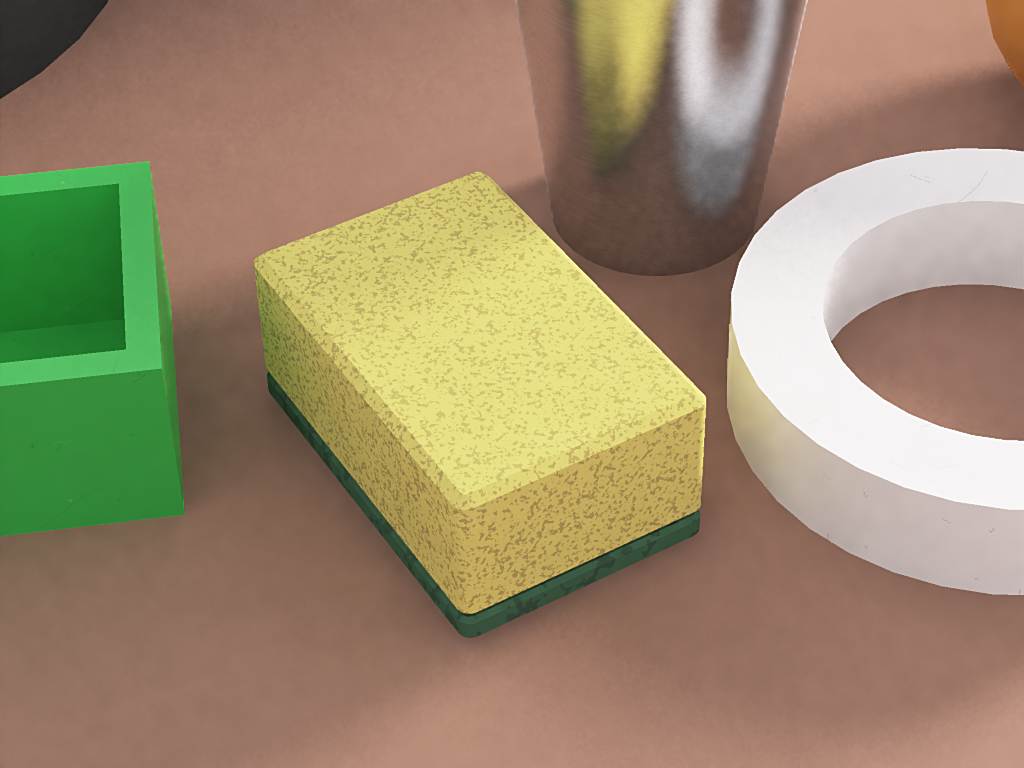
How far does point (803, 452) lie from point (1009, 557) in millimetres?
45

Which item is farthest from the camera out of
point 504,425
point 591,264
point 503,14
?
point 503,14

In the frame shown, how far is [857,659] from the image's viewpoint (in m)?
0.463

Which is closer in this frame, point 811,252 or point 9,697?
point 9,697

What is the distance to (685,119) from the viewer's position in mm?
511

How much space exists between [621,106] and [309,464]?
100mm

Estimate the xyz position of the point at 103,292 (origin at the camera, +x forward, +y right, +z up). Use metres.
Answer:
(0.530, -0.090, 0.020)

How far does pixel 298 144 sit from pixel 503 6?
7.7 cm

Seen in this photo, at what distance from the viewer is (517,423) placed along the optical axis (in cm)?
45.7

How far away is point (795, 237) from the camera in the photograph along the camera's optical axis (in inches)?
20.46

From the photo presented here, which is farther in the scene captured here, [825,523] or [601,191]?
[601,191]

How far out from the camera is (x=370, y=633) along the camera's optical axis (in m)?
0.470

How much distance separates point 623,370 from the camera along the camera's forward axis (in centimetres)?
46.8

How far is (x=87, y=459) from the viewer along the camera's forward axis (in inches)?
18.92

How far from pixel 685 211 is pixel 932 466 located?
0.095 metres

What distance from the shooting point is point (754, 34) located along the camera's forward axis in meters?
0.500

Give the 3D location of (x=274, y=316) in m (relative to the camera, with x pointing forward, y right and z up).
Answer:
(0.497, -0.049, 0.014)

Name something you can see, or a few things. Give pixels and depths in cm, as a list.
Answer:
- sponge (481, 400): 46.2 cm
